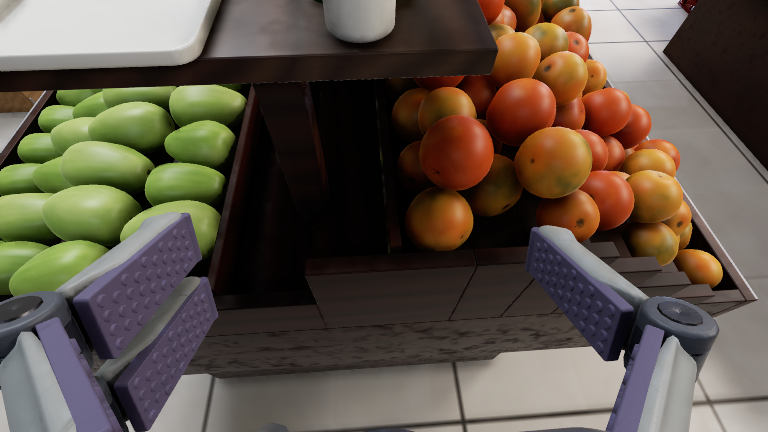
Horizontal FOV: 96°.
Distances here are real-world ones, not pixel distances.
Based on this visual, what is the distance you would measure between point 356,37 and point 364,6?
2.2cm

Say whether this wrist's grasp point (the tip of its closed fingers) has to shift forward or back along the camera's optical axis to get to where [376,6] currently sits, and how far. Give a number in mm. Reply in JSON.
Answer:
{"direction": "forward", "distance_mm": 102}

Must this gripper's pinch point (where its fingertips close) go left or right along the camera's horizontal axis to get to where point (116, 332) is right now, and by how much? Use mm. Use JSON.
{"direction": "left", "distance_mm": 58}

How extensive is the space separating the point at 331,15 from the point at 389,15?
4.0 centimetres

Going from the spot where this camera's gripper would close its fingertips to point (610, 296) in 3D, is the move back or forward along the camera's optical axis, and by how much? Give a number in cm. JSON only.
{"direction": "back", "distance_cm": 4.0}

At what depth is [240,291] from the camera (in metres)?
0.477

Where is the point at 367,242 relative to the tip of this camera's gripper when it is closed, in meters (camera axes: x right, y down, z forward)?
(-0.015, 0.017, 0.291)

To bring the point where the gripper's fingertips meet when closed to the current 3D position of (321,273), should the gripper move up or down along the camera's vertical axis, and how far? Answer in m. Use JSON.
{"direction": "down", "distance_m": 0.044}

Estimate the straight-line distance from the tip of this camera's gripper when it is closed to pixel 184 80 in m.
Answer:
0.220

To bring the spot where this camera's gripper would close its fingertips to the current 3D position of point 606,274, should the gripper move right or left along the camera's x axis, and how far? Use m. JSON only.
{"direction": "right", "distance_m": 0.069}

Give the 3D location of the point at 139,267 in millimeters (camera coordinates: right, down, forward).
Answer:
(-65, 14, 93)

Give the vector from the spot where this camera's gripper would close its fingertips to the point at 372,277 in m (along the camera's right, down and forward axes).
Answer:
(-0.007, 0.051, 0.244)

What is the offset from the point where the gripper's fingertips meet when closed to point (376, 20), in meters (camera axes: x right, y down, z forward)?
(0.000, -0.150, 0.109)

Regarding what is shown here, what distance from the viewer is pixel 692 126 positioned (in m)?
2.048

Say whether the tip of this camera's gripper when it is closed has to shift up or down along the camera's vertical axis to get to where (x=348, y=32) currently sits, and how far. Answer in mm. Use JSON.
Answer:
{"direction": "up", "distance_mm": 144}

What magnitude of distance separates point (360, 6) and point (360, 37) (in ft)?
0.068

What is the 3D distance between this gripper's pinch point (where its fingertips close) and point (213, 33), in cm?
23.3

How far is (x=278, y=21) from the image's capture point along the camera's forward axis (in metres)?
0.271

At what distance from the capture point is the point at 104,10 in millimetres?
272

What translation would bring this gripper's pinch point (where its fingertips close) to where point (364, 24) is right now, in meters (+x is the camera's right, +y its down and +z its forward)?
(-0.008, -0.147, 0.109)
